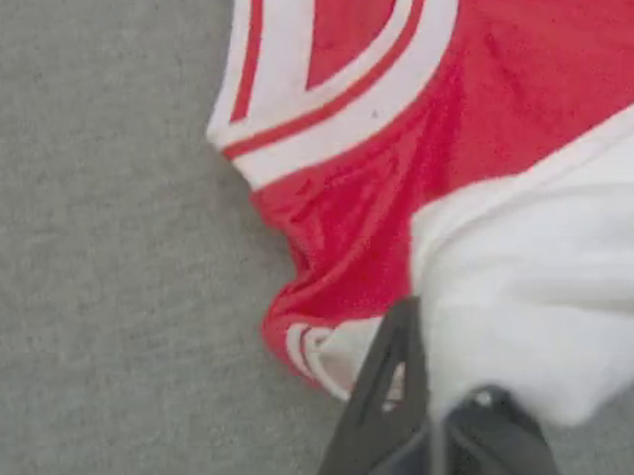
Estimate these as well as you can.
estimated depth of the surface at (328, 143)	18.6 cm.
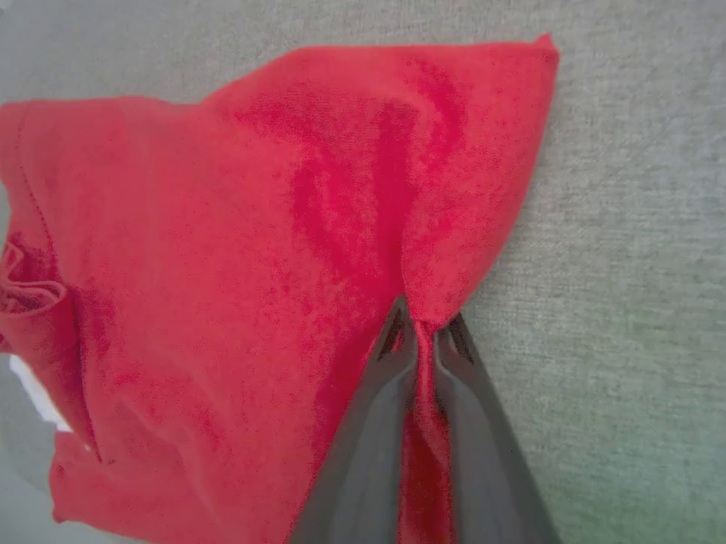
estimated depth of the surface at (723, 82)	7.3 cm.
